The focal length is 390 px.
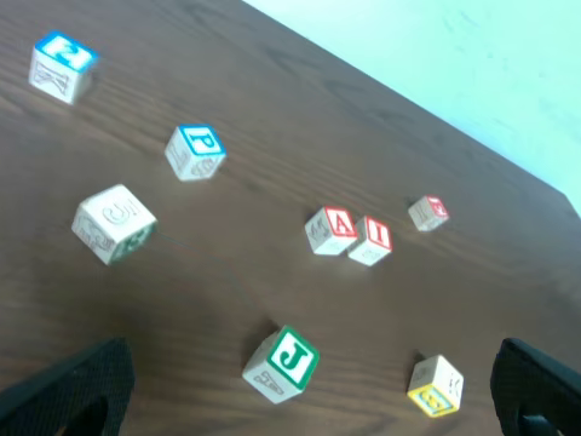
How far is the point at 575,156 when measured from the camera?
2.942 feet

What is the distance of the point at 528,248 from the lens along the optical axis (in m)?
0.629

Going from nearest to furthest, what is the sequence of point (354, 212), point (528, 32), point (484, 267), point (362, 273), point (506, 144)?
point (362, 273), point (354, 212), point (484, 267), point (528, 32), point (506, 144)

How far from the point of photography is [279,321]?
0.930ft

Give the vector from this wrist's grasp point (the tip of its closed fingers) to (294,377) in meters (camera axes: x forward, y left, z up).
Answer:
(0.136, 0.001, -0.060)

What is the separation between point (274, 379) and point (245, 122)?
0.818ft

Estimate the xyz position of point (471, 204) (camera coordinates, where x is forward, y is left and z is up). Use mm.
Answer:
(595, -281, 22)

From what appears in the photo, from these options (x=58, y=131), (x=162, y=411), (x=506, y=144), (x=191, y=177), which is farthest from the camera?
(x=506, y=144)

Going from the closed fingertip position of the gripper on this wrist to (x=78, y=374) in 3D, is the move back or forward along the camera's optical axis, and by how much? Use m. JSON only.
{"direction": "back", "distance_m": 0.019}

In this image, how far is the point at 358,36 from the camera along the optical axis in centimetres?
62.8

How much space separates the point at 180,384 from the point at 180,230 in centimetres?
10.3

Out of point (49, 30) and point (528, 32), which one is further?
point (528, 32)

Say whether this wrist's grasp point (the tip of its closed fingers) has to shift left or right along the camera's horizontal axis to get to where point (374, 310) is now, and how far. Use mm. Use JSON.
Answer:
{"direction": "right", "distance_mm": 71}

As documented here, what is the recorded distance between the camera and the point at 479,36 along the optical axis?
0.647 m

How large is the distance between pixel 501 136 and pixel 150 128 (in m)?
0.770

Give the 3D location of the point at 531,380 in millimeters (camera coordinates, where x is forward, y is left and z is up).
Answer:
(76, -49, -33)

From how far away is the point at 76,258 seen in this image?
0.232 m

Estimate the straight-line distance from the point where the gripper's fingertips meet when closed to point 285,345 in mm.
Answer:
151

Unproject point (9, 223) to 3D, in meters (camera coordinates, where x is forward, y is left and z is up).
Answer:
(0.222, 0.155, -0.003)

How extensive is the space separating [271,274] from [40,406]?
0.239 metres

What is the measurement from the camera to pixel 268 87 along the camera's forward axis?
451mm

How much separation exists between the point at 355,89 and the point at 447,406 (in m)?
0.449

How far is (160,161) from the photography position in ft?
0.999

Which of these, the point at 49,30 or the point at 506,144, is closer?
the point at 49,30

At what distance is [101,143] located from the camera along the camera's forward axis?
0.931 ft

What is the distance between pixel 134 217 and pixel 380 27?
0.545 meters

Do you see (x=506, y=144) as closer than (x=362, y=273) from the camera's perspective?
No
